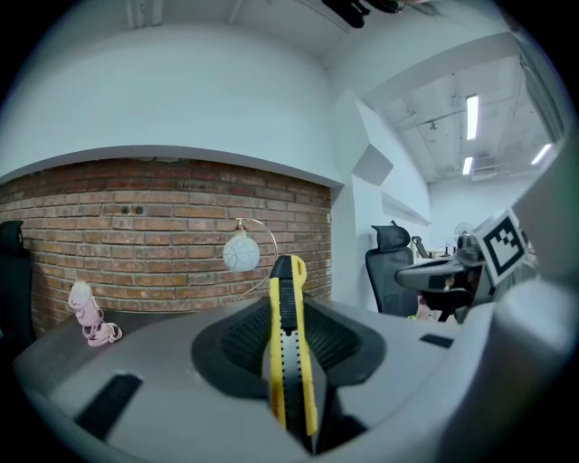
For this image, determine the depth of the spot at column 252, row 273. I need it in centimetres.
Roughly 63.8 centimetres from the viewpoint.

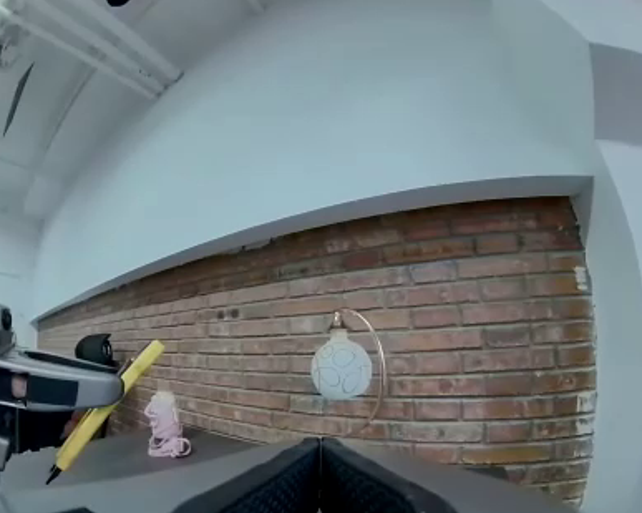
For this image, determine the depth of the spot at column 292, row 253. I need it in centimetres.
Roughly 80.8 centimetres from the viewpoint.

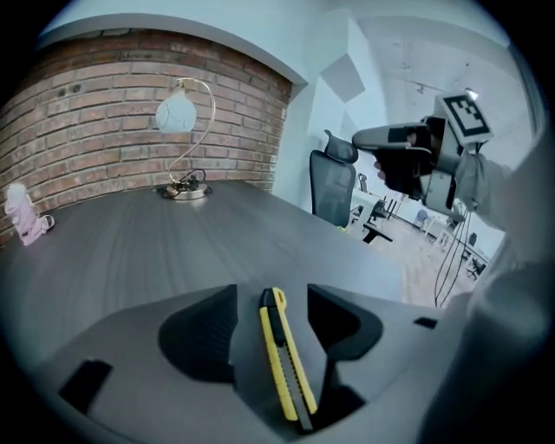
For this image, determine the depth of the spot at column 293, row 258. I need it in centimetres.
Roughly 23.5 centimetres from the viewpoint.

